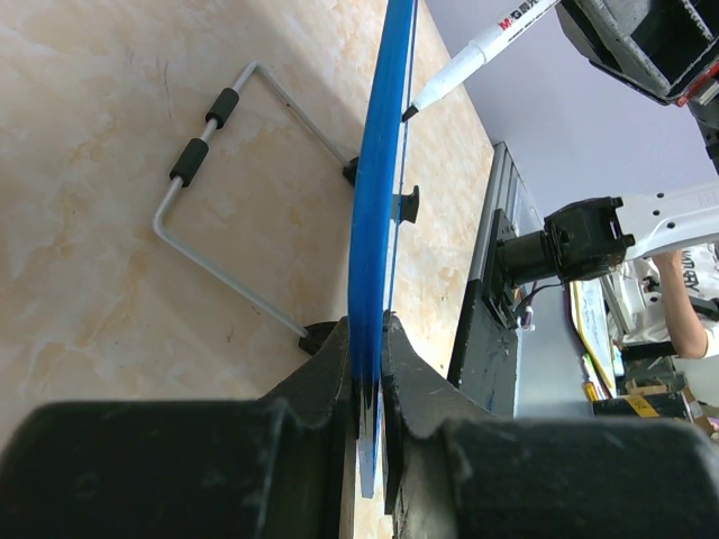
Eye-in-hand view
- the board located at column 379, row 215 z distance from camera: 3.2 inches.
